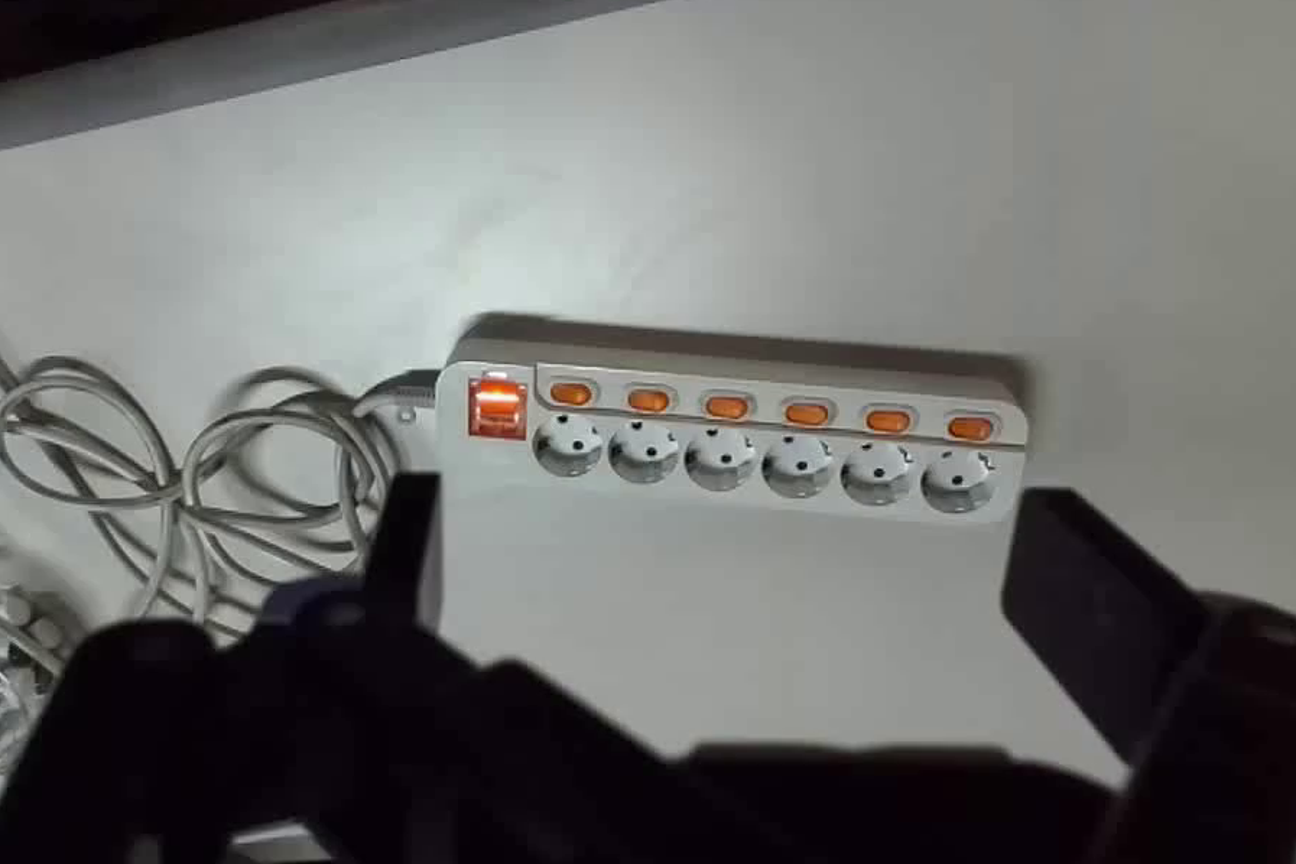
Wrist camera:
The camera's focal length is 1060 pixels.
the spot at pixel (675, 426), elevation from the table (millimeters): 37
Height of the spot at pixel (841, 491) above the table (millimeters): 35
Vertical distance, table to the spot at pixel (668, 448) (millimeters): 30
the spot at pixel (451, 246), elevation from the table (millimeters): 0
